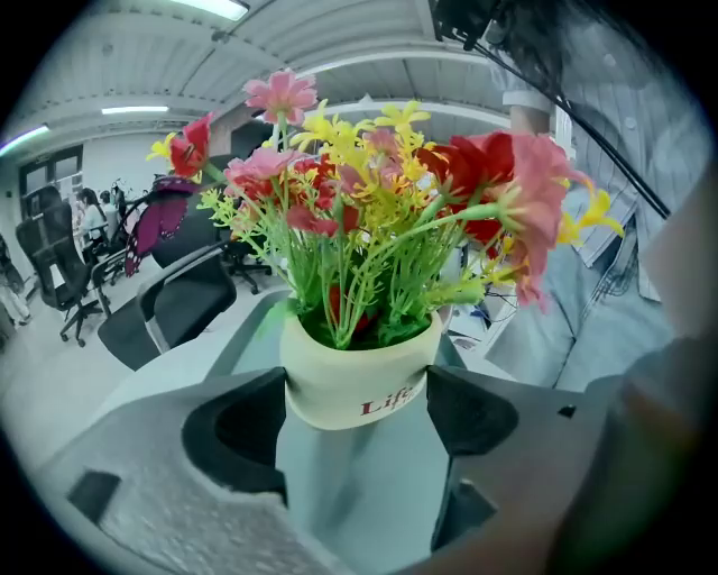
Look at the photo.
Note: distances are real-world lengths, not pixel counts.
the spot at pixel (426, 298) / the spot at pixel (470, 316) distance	1.389 metres.
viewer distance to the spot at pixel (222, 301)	0.570 metres.
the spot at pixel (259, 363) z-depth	0.141 metres.
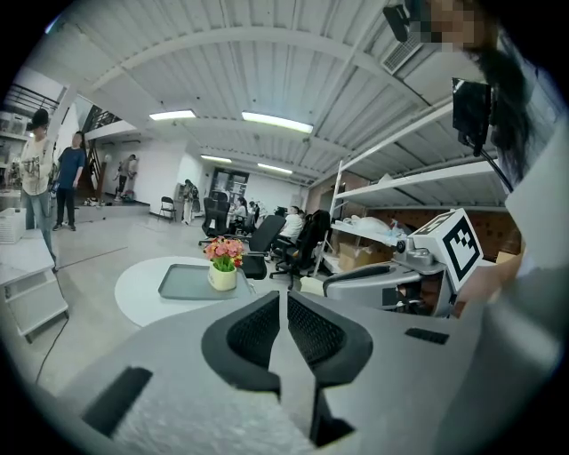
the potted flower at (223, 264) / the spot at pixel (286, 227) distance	2.397 metres.
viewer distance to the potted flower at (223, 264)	0.472 metres.
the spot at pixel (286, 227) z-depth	2.850 metres.
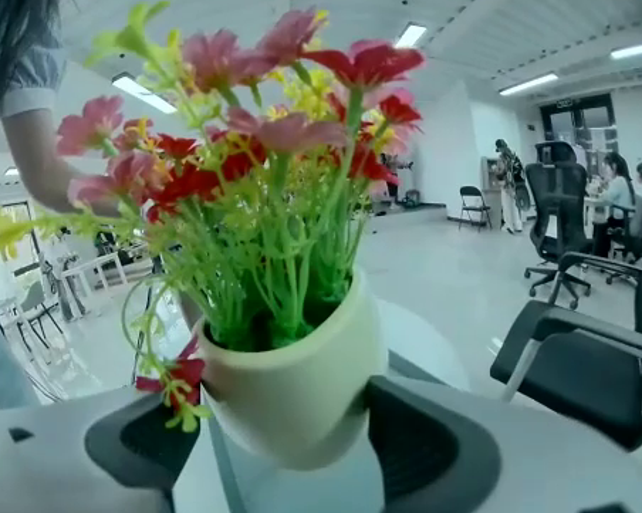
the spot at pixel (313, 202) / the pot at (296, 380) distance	0.062 metres.
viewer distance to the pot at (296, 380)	0.064 metres.
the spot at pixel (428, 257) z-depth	2.665 metres.
